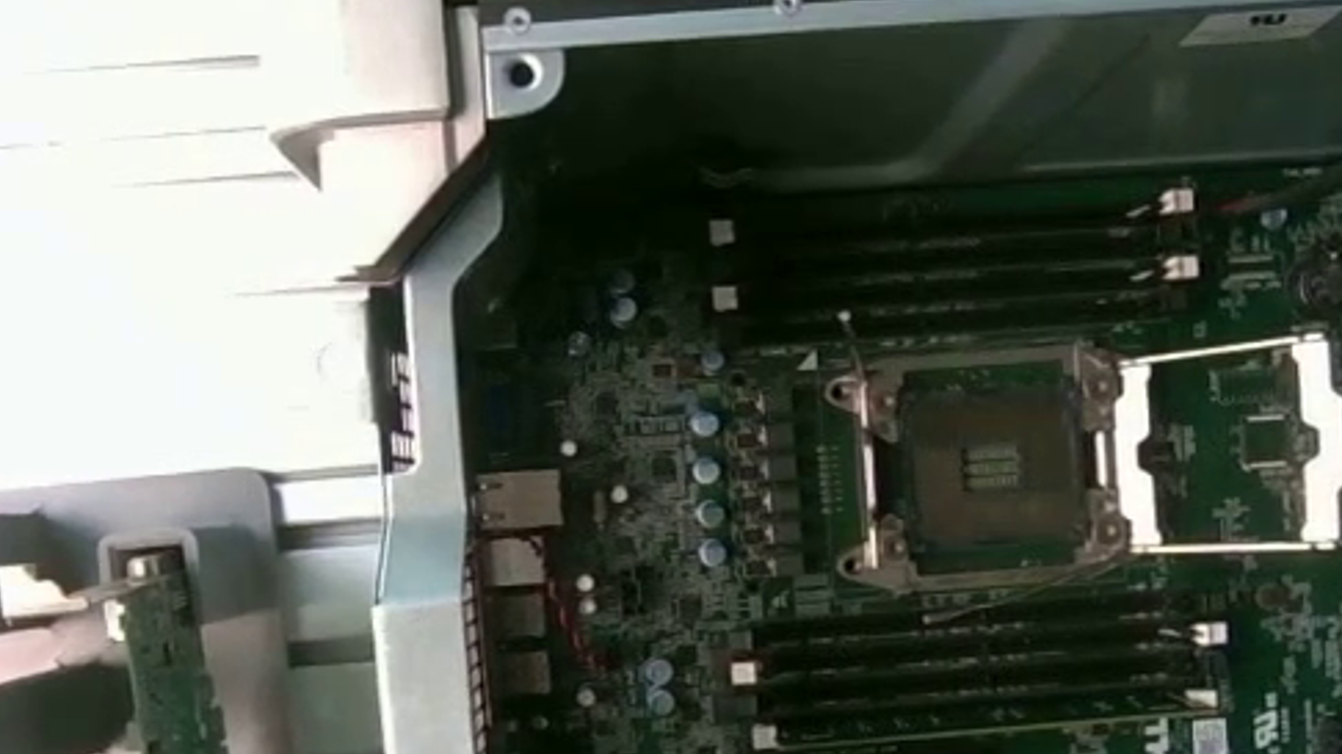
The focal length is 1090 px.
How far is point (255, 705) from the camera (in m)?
0.36
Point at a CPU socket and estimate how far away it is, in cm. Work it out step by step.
Location: (984, 451)
Opposite edges: (861, 477), (1114, 457)
Size in pixels = sqrt((1114 - 861)^2 + (477 - 457)^2) = 254 px
Real size: about 8.1 cm
Depth = focal length * real size / size in pixels = 1090 * 8.1 / 254 = 34.8 cm
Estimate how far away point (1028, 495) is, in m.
0.35
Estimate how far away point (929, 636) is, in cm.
35.0
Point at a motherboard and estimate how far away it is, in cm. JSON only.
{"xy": [948, 539], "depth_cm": 34.9}
